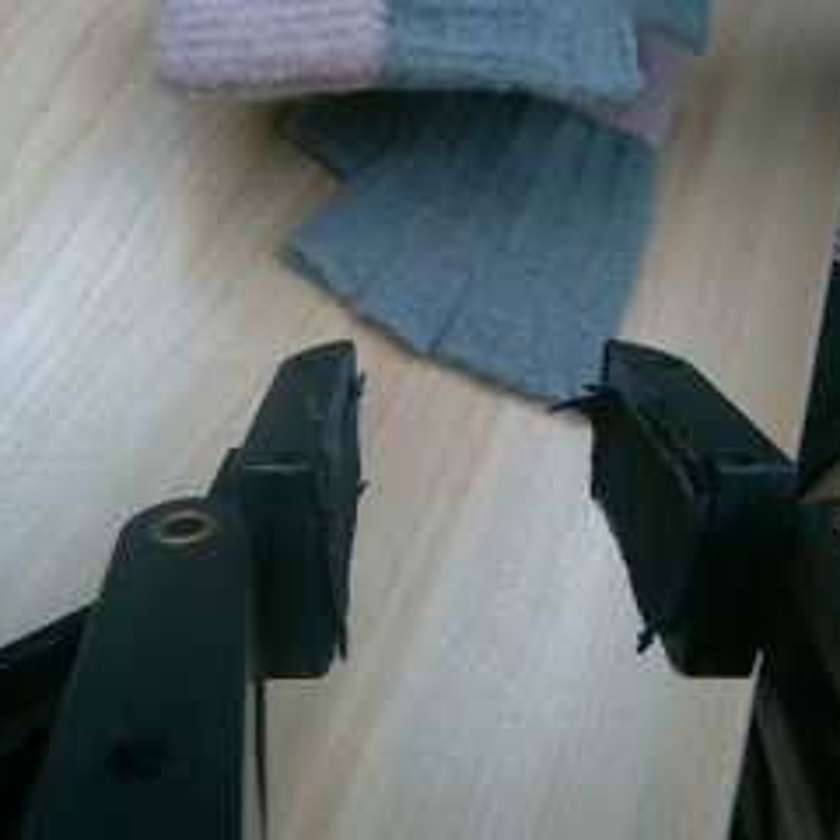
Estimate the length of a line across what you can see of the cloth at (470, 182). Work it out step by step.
Physical size ≈ 11.0 cm
Edge pixels: (291, 135), (646, 230)
Apparent size = √((646 − 291)² + (230 − 135)²) = 367 px
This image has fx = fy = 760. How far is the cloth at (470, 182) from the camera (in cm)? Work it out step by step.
Depth = focal length × physical size / apparent size = 760 × 11.0 / 367 = 22.8 cm
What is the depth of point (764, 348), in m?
0.231
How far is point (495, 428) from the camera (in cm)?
19.9
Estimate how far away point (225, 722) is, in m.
0.053
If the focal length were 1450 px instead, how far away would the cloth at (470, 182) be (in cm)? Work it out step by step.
Depth = focal length × physical size / apparent size = 1450 × 11.0 / 367 = 43.5 cm
